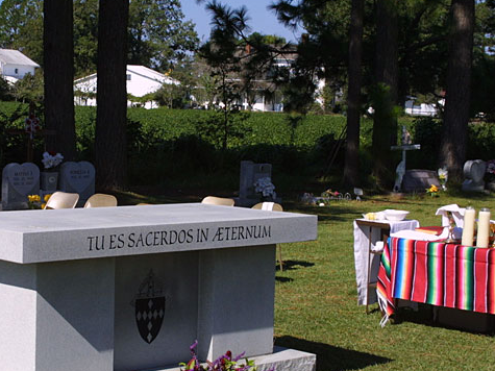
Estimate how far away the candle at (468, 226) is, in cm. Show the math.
Edges: (471, 207), (467, 246)
Real size ≈ 35.9 cm
Size in the image = √((471 − 467)² + (246 − 207)²) = 39 px
Focal length ≈ 940 px
Distance = focal length × real size / size in the image = 940 × 35.9 / 39 = 865.3 cm
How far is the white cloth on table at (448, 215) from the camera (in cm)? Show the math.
Edges: (435, 214), (464, 214)
Real size ≈ 28.1 cm
Size in the image = 464 − 435 = 29 px
Distance = focal length × real size / size in the image = 940 × 28.1 / 29 = 910.8 cm
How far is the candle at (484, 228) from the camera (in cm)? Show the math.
Edges: (484, 208), (482, 248)
Real size ≈ 35.4 cm
Size in the image = √((484 − 482)² + (248 − 208)²) = 40 px
Distance = focal length × real size / size in the image = 940 × 35.4 / 40 = 831.9 cm
